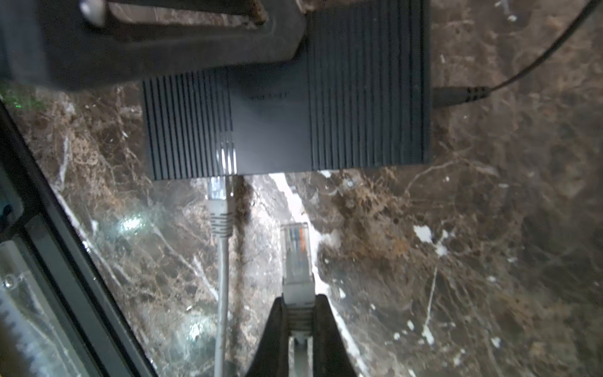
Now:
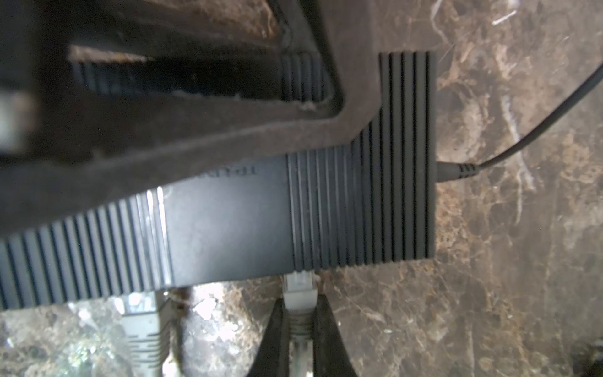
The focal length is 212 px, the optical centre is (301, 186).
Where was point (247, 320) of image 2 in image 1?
[360, 176]
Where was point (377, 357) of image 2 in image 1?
[493, 213]
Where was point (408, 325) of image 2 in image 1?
[529, 178]
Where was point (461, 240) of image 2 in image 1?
[594, 77]
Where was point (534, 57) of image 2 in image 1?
out of view
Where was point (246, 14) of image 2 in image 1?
out of view
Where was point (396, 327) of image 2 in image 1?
[514, 181]
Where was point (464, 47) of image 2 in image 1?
out of view
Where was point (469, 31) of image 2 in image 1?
out of view
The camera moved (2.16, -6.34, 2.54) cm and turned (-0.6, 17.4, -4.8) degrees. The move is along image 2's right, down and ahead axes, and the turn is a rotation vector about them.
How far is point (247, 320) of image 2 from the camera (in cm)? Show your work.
In image 1: (360, 176)
Lens distortion: small, but non-square pixels can throw off triangulation
Estimated depth ≈ 9.8 cm
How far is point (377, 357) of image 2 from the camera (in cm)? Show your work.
In image 1: (493, 213)
Lens distortion: small, but non-square pixels can throw off triangulation
Estimated depth ≈ 10.8 cm
